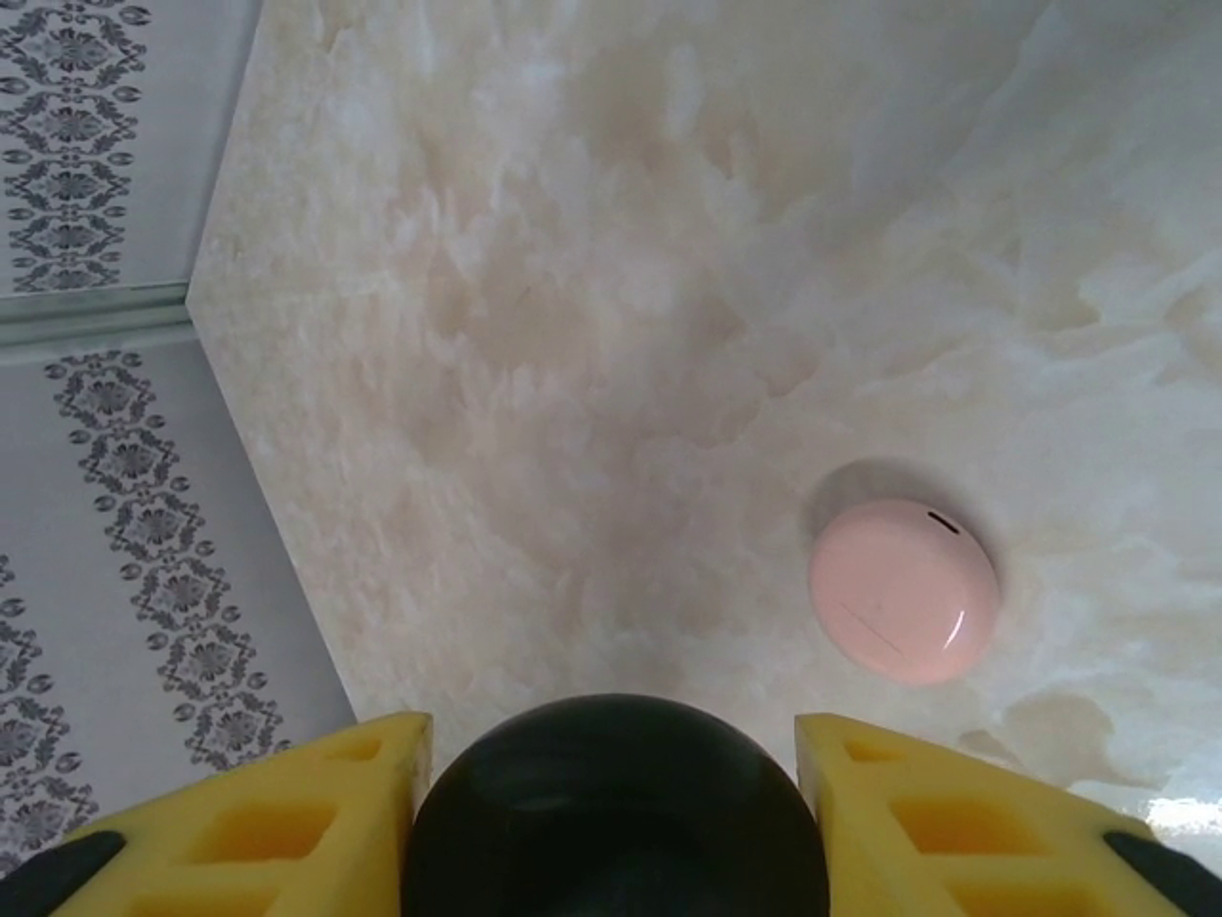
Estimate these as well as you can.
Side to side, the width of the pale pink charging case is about 0.048 m.
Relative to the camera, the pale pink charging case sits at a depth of 0.188 m.
